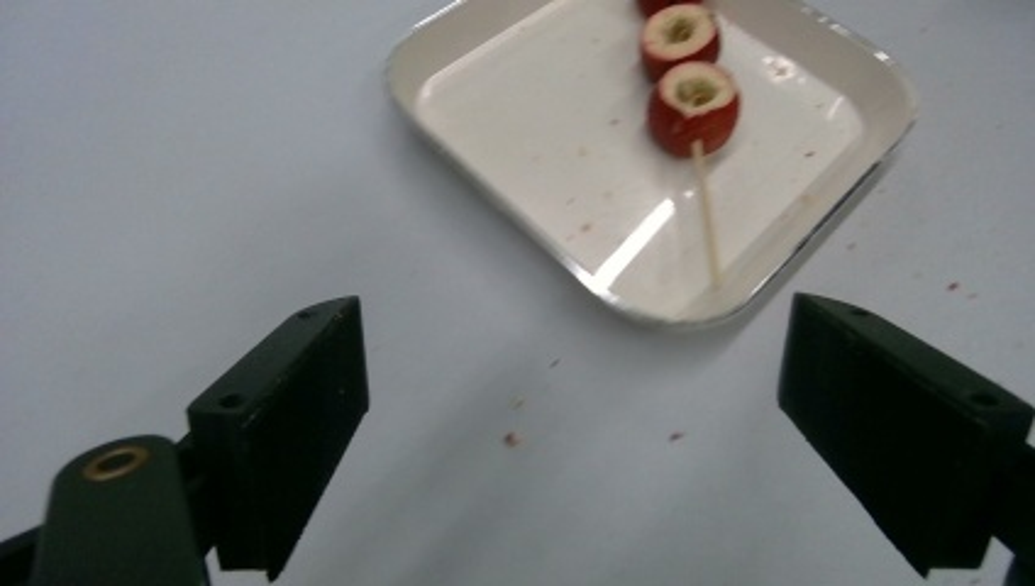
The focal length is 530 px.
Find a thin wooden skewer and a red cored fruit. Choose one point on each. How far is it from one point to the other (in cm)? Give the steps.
Thin wooden skewer: pixel (699, 147), depth ≈ 18.2 cm
Red cored fruit: pixel (694, 98), depth ≈ 17.9 cm
Gap across the image ≈ 1.6 cm
Depth gap = 18.2 - 17.9 = 0.3 cm
Total distance = √(gap across the image² + depth gap²) = √(1.6² + 0.3²) = 1.6 cm
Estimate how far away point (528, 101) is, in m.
0.200
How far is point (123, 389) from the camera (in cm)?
15.2
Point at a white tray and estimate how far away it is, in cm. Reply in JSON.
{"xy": [518, 84], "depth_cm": 20.4}
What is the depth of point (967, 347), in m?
0.166
